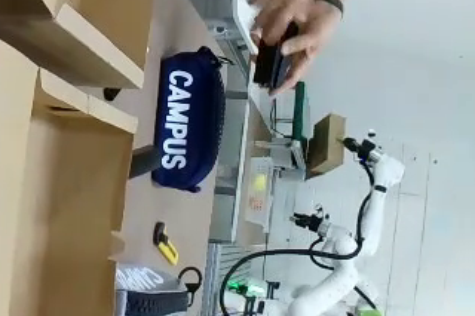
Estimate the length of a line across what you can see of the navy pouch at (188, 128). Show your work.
Actual span ≈ 21.4 cm
Edge pixels: (183, 189), (196, 50)
Span in the image = √((196 − 183)² + (189 − 50)²) = 140 px
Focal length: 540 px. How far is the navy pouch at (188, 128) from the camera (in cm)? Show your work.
Distance = focal length × actual span ÷ span in the image = 540 × 21.4 ÷ 140 = 82.5 cm
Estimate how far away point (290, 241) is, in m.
3.40
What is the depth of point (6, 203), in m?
0.32
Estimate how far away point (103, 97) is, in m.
0.63
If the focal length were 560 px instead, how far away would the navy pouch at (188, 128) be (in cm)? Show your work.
Distance = focal length × actual span ÷ span in the image = 560 × 21.4 ÷ 140 = 85.6 cm
